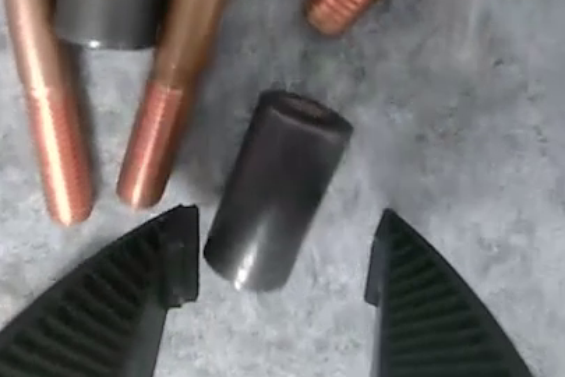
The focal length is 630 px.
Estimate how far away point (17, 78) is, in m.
0.127
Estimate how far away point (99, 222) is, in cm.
13.5
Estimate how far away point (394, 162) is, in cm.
12.5
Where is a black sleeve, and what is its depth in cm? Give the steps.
Position in the image: (278, 186)
Edge pixels: (231, 281), (313, 99)
Span in pixels = sqrt((313 - 231)^2 + (281 - 99)^2) = 200 px
Physical span: about 3.7 cm
Distance from the camera = focal length * physical span / span in pixels = 630 * 3.7 / 200 = 11.7 cm
